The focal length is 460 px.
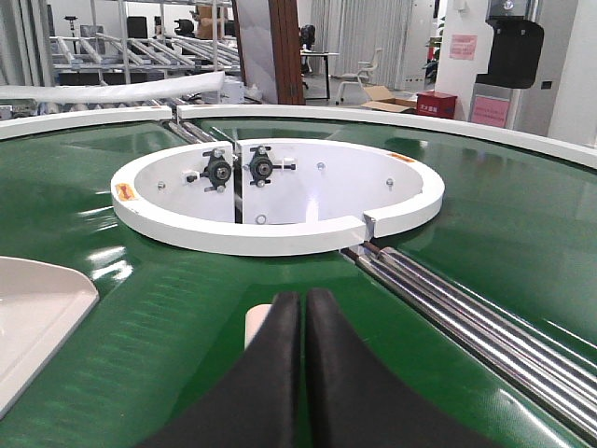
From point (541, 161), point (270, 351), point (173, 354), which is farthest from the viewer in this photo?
point (541, 161)

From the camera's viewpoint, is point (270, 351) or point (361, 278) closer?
point (270, 351)

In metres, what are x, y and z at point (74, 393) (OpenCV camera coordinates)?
(-0.202, 0.164, 0.414)

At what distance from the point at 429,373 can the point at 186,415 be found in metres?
0.434

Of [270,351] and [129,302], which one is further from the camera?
[129,302]

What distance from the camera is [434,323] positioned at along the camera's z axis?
534 mm

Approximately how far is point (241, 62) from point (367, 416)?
245.2 centimetres

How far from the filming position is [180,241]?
666 millimetres

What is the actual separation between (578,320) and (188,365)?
0.449m

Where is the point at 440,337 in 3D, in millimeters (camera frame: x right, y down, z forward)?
(153, 140, 507)

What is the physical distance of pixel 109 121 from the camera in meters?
1.422

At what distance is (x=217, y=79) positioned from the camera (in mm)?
1924

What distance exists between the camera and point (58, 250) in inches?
26.02

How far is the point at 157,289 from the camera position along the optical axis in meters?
0.573

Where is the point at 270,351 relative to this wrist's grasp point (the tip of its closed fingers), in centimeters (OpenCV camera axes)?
(-0.6, -0.3, -3.3)

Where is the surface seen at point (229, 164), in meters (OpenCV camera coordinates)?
(-0.169, -0.107, 1.108)

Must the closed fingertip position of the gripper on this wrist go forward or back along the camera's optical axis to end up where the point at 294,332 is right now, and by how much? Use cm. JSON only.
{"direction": "back", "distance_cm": 2.6}

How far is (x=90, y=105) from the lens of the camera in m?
1.873

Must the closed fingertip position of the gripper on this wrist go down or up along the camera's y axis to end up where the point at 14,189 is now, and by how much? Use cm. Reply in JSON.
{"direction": "up", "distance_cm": 6.7}

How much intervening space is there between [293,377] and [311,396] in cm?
1.6

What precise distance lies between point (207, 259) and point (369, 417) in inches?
23.43

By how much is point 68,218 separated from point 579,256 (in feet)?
2.654

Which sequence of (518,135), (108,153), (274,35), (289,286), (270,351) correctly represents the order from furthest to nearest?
1. (274,35)
2. (518,135)
3. (108,153)
4. (289,286)
5. (270,351)

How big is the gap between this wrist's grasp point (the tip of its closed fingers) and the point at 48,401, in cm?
38.4

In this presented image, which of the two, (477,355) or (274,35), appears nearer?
(477,355)

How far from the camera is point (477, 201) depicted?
0.924 meters

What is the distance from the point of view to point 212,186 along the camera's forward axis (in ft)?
3.605
